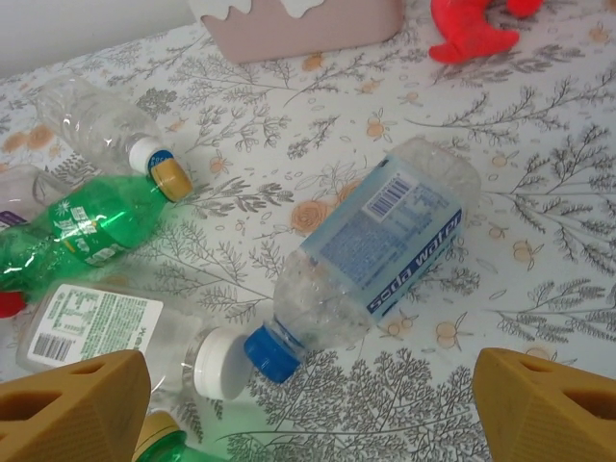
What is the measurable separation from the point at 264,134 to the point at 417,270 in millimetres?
187

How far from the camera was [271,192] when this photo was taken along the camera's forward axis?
30.2 centimetres

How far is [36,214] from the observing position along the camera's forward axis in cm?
29.5

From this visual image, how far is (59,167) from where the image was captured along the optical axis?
0.40 meters

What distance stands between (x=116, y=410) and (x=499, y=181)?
0.25m

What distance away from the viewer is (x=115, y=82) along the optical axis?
43.4cm

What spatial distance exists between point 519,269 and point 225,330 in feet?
0.59

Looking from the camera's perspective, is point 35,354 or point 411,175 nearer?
point 411,175

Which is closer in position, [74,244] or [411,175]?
[411,175]

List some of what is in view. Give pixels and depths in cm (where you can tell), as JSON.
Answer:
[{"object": "green bottle", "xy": [77, 236], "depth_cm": 26.8}, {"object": "clear blue-labelled bottle", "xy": [375, 255]}]

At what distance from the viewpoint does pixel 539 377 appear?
0.07m

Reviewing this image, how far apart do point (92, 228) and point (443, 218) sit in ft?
0.77

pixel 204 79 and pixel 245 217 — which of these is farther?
pixel 204 79

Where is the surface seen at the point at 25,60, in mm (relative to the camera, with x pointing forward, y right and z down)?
(550, -414, -249)

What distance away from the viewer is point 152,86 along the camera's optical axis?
16.14 inches

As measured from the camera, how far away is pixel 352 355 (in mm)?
231

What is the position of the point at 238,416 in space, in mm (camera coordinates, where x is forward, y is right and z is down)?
(234, -44, 115)

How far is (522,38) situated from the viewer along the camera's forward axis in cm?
29.9
